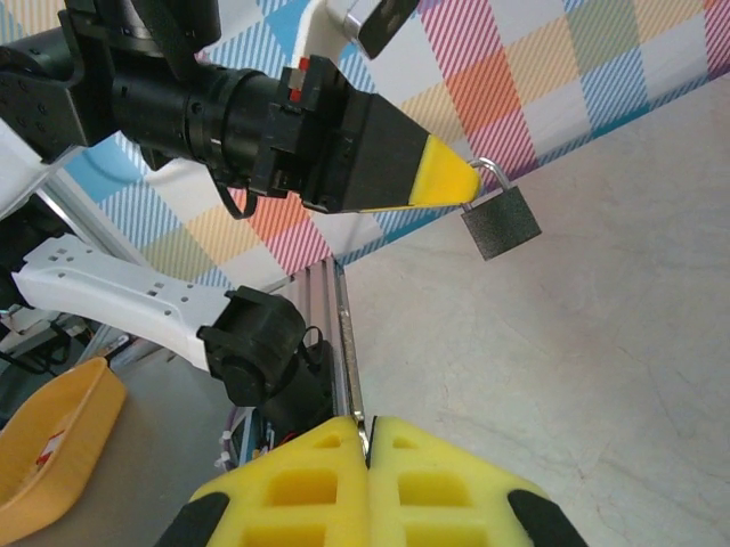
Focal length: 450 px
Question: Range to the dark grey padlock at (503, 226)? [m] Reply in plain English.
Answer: The camera sees the dark grey padlock at (503, 226) at a depth of 0.225 m.

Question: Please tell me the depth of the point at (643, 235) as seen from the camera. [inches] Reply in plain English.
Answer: The range from the camera to the point at (643, 235) is 17.4 in.

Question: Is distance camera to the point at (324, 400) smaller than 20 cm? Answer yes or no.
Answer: No

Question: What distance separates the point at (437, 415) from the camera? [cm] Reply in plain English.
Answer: Seen from the camera, the point at (437, 415) lies at a depth of 39.3 cm.

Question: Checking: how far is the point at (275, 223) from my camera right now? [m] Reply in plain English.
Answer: The point at (275, 223) appears at a camera distance of 0.694 m.

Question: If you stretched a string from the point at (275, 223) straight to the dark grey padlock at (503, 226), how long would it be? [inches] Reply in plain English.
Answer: Straight-line distance, the point at (275, 223) to the dark grey padlock at (503, 226): 20.3 in.

